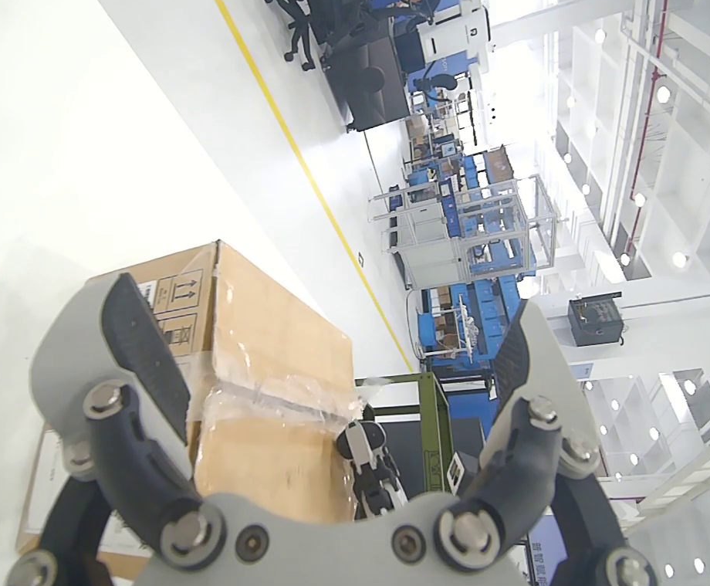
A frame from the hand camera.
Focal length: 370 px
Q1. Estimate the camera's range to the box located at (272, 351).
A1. Roughly 34.1 cm

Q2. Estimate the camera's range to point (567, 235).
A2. Roughly 608.0 cm

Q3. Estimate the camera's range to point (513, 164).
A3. Roughly 611.3 cm

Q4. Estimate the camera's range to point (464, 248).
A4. Roughly 452.3 cm

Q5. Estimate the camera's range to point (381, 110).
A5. Roughly 346.4 cm

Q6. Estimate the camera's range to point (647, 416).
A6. Roughly 574.3 cm

